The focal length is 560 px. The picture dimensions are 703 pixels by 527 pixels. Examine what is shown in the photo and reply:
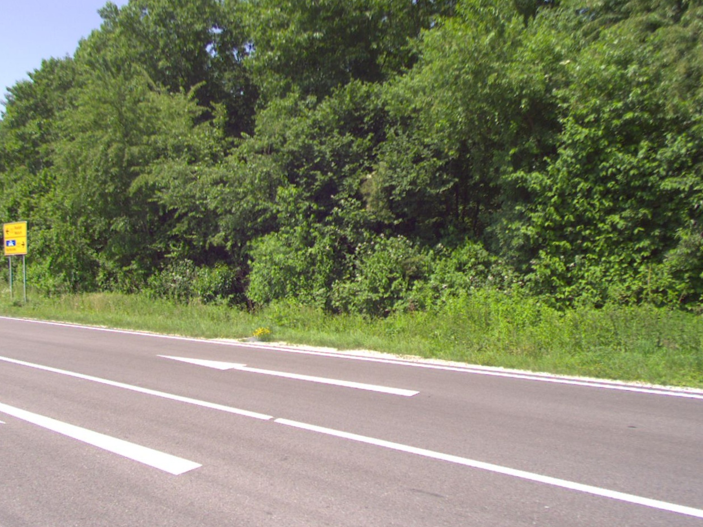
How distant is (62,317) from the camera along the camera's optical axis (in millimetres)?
17541

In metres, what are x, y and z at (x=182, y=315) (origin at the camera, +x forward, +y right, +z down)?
(15.66, -4.86, 1.45)

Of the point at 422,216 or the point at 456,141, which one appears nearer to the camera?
the point at 456,141

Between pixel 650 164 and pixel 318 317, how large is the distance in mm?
7519

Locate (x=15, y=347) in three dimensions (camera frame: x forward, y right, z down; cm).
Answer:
(1055, -677, 165)

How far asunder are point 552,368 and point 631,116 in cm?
563

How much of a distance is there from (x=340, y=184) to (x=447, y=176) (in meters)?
3.80

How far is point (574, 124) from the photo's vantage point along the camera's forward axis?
12824 mm

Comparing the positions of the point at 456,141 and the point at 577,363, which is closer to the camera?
the point at 577,363

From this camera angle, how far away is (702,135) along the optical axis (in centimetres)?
1211

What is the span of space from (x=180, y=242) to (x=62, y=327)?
27.0 ft

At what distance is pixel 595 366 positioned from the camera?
8.75 metres

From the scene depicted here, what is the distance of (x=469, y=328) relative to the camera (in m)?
11.8

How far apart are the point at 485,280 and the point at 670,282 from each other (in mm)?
3842

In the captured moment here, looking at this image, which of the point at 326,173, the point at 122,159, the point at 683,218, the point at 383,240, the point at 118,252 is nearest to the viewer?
the point at 683,218

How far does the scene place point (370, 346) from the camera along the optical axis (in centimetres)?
1098

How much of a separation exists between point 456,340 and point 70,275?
17857mm

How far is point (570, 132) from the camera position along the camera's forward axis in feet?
42.0

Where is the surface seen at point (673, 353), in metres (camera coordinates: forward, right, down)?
(9.17, 4.76, 1.30)

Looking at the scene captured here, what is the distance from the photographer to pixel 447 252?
15.3 metres

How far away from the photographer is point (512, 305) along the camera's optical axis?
12.1 meters

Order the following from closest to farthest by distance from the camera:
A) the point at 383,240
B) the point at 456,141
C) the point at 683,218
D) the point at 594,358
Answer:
the point at 594,358 → the point at 683,218 → the point at 456,141 → the point at 383,240
